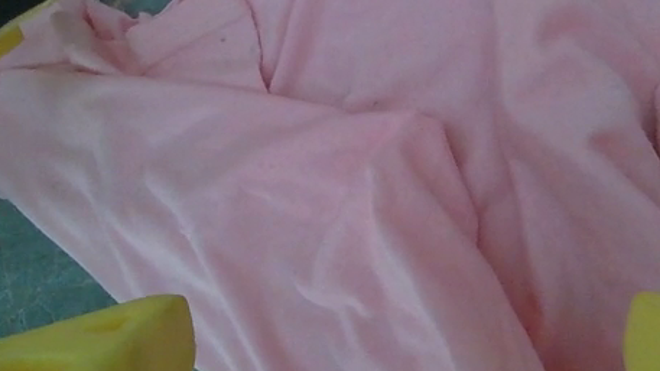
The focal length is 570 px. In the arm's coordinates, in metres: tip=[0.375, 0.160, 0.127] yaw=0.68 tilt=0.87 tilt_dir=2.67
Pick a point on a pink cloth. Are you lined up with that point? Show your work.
Pink cloth: at (520, 51)
Where the gripper would land, going straight down: (546, 308)
Gap right in the image ≈ -0.002 m
Gap up in the image ≈ 0.090 m
Image right, in the arm's axes = (cos(yaw), sin(yaw)) = (cos(0.68), sin(0.68)) = (0.778, 0.629)
Image up, in the arm's axes = (-sin(yaw), cos(yaw)) = (-0.629, 0.778)
Move = gap right * image right + gap up * image up = -0.002 * (0.778, 0.629) + 0.090 * (-0.629, 0.778) = (-0.058, 0.069) m
New position = tip + move = (0.375, 0.160) + (-0.058, 0.069) = (0.317, 0.229) m
Length of the move = sqrt((-0.058)^2 + 0.069^2) = 0.090 m
Lined up (within 0.02 m)? 0.090 >= 0.02, so no
